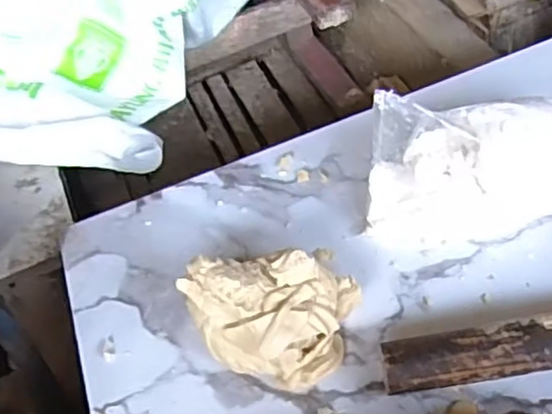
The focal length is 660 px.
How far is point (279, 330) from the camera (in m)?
0.422
